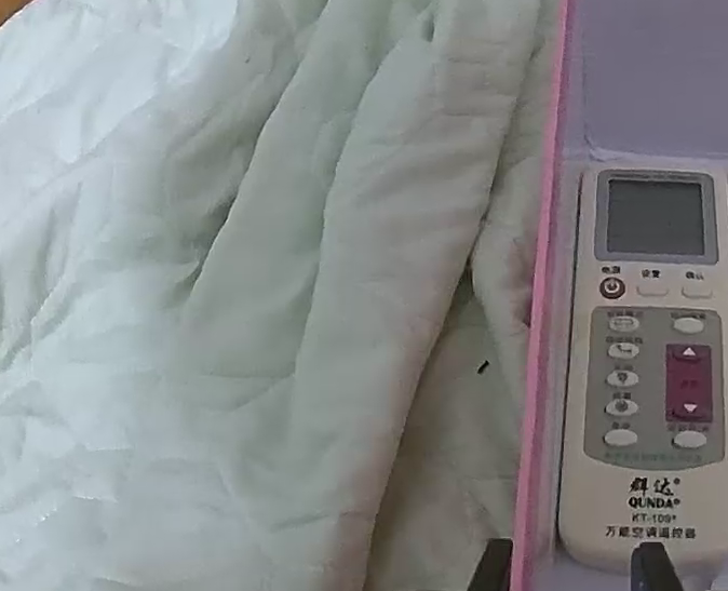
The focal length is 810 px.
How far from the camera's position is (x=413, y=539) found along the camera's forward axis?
0.23 metres

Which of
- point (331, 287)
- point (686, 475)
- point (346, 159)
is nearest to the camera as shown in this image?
point (686, 475)

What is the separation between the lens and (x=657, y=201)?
252 millimetres

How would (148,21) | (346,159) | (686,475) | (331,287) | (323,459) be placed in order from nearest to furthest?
(686,475) → (323,459) → (331,287) → (346,159) → (148,21)

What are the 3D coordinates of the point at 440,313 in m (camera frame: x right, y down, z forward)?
(0.025, 0.006, 0.259)

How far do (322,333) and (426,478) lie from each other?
56mm

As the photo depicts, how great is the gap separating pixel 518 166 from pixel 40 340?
20.7cm

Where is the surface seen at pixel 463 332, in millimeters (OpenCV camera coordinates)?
(33, 12, 267)

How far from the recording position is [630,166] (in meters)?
0.26

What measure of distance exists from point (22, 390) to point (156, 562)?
4.60 inches

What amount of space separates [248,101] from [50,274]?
0.11 m

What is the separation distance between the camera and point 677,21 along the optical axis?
0.23 m

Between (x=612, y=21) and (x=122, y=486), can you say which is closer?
(x=612, y=21)

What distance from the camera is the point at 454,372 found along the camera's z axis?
0.26 m

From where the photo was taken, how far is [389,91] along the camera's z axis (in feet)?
1.00

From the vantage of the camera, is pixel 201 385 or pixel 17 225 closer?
pixel 201 385

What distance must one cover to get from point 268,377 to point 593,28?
0.16 metres

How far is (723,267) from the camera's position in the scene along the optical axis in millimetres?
232

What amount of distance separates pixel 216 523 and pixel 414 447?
67 millimetres

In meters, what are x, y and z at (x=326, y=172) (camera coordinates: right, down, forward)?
(-0.015, -0.047, 0.310)

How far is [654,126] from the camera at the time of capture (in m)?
0.27

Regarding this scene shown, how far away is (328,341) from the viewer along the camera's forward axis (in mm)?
253

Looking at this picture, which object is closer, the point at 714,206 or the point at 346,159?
the point at 714,206
